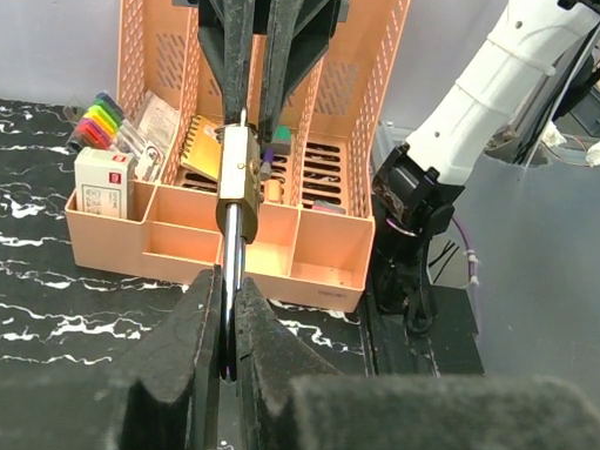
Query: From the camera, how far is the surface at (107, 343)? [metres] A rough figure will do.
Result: 0.50 metres
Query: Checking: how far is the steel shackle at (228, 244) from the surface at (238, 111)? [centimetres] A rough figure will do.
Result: 5 centimetres
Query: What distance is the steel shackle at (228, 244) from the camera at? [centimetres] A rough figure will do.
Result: 14 centimetres
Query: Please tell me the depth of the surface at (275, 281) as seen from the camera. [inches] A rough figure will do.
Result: 22 inches
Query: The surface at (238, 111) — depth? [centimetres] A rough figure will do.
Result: 17 centimetres
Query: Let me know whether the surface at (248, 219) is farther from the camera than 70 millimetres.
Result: yes
